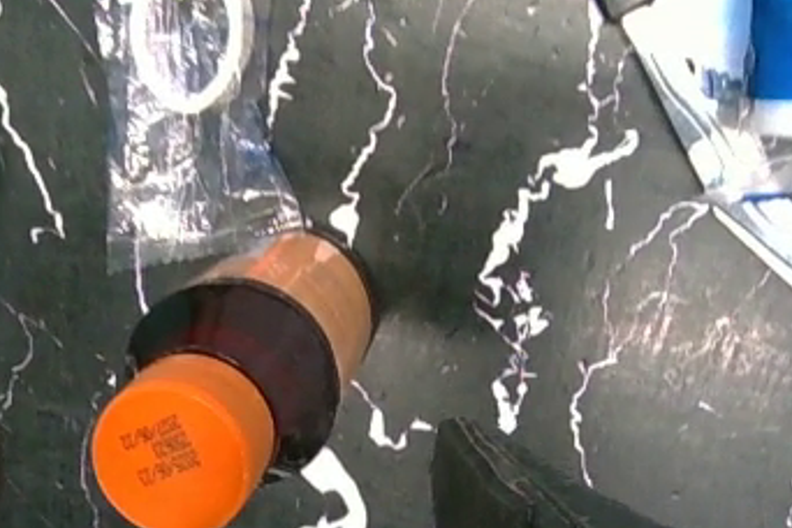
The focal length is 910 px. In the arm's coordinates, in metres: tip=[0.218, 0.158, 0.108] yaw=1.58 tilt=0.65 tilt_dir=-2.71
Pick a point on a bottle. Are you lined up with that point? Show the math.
Bottle: pixel (246, 357)
Going straight down, the gripper lands at: (216, 433)
Gap right in the picture ≈ 0.000 m
Gap up in the picture ≈ 0.007 m
Picture right, in the arm's axes = (cos(yaw), sin(yaw)) = (cos(1.58), sin(1.58)) = (-0.009, 1.000)
Picture up, in the arm's axes = (-sin(yaw), cos(yaw)) = (-1.000, -0.009)
Move = gap right × picture right + gap up × picture up = 0.000 × (-0.009, 1.000) + 0.007 × (-1.000, -0.009) = (-0.007, 0.000) m
Target = tip + move = (0.218, 0.158) + (-0.007, 0.000) = (0.211, 0.158) m
Length of the move = √((-0.007)² + 0.000²) = 0.007 m
Lined up (within 0.02 m)? 0.007 < 0.02, so yes
